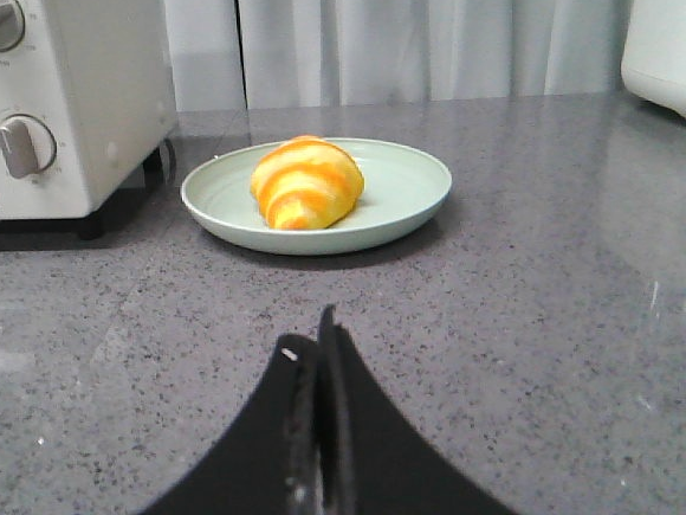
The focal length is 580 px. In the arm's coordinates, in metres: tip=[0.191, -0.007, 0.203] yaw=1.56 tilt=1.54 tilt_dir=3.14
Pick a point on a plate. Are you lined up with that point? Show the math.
Plate: at (408, 182)
Spot straight below the gripper: below the image
Offset right in the image ≈ 0.069 m
Offset up in the image ≈ 0.343 m
Image right, in the arm's axes = (cos(yaw), sin(yaw)) = (cos(1.56), sin(1.56)) = (0.011, 1.000)
Image up, in the arm's axes = (-sin(yaw), cos(yaw)) = (-1.000, 0.011)
Move = offset right · image right + offset up · image up = 0.069 · (0.011, 1.000) + 0.343 · (-1.000, 0.011) = (-0.342, 0.073) m
Goal = tip + move = (0.191, -0.007) + (-0.342, 0.073) = (-0.151, 0.066) m
Distance to move = √((-0.342)² + 0.073²) = 0.350 m
Lined up (within 0.02 m)? 0.350 ≥ 0.02, so no
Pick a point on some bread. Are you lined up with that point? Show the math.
Bread: at (305, 184)
Spot straight below the gripper: below the image
Offset right in the image ≈ -0.010 m
Offset up in the image ≈ 0.273 m
Image right, in the arm's axes = (cos(yaw), sin(yaw)) = (cos(1.56), sin(1.56)) = (0.011, 1.000)
Image up, in the arm's axes = (-sin(yaw), cos(yaw)) = (-1.000, 0.011)
Move = offset right · image right + offset up · image up = -0.010 · (0.011, 1.000) + 0.273 · (-1.000, 0.011) = (-0.273, -0.007) m
Goal = tip + move = (0.191, -0.007) + (-0.273, -0.007) = (-0.082, -0.014) m
Distance to move = √((-0.273)² + (-0.007)²) = 0.273 m
Lined up (within 0.02 m)? 0.273 ≥ 0.02, so no
